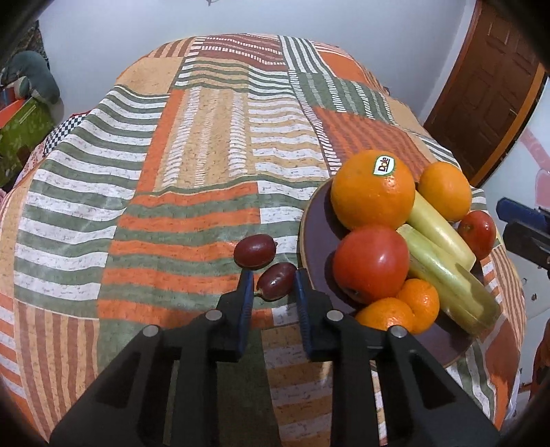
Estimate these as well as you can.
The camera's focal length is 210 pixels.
Hey, which is nearer the camera, the spot at [160, 189] or the spot at [328, 343]? Answer in a sentence.
Comparing how far the spot at [160, 189] and the spot at [328, 343] are from the camera, the nearer is the spot at [328, 343].
Hey, which is nearer the camera, the spot at [163, 283] or the spot at [206, 216]? Answer in a sentence.
Comparing how far the spot at [163, 283] and the spot at [206, 216] are from the camera, the nearer is the spot at [163, 283].
Hey, which is nearer the camera, the spot at [261, 380] or the spot at [428, 174]? Answer in a sentence.
Comparing how far the spot at [261, 380] and the spot at [428, 174] are from the camera, the nearer is the spot at [261, 380].
Tell me the distance from the viewpoint to the spot at [167, 283]. Answer in a sentence.
In camera coordinates, the spot at [167, 283] has a depth of 0.118 metres.
Q: distance between the spot at [206, 216] and the spot at [261, 380]? Answer in a sentence.
A straight line from the spot at [206, 216] to the spot at [261, 380] would be 0.119 metres long.
